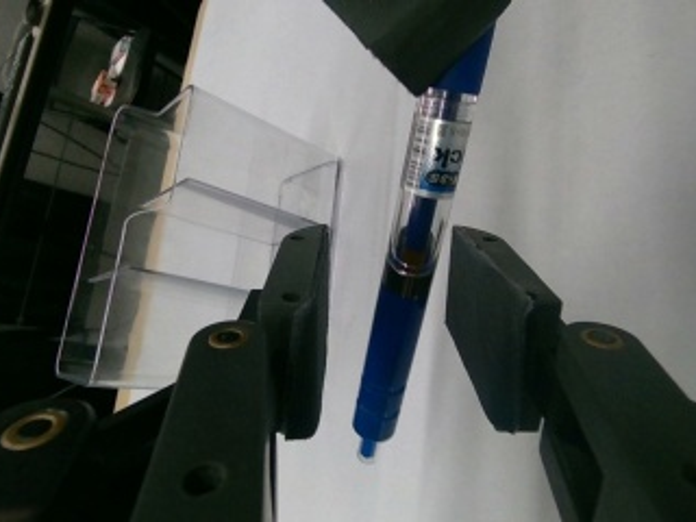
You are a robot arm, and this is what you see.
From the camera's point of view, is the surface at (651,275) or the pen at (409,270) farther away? the surface at (651,275)
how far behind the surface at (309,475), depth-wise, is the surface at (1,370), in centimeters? 112.9 cm
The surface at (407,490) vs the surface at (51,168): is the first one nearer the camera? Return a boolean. true
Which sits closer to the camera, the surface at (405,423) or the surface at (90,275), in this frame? the surface at (405,423)
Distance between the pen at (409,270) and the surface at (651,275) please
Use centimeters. 8.9 cm
